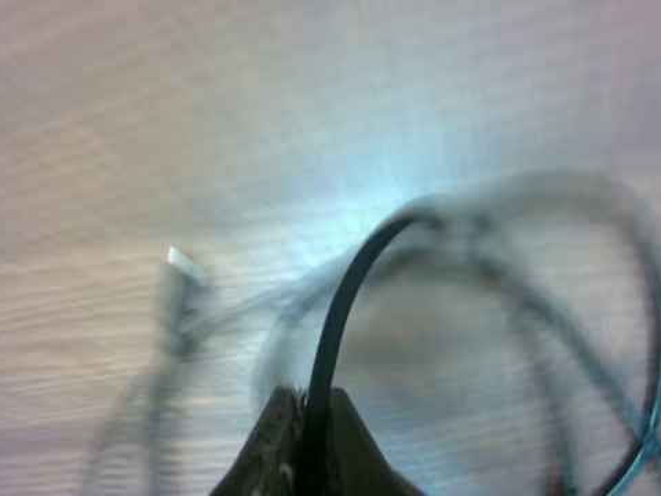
Checking: how far is point column 88, row 360 from point column 18, row 408 in centimetres? Tell me briefly.

The distance from point column 88, row 360 to point column 18, row 408 is 4.4 centimeters.

does point column 354, row 427 sit further than 20 centimeters away from the lens

No.

Looking at this photo, what's the depth of point column 88, row 360 in centimetres? Tell me briefly.

Point column 88, row 360 sits 21.1 centimeters from the camera.

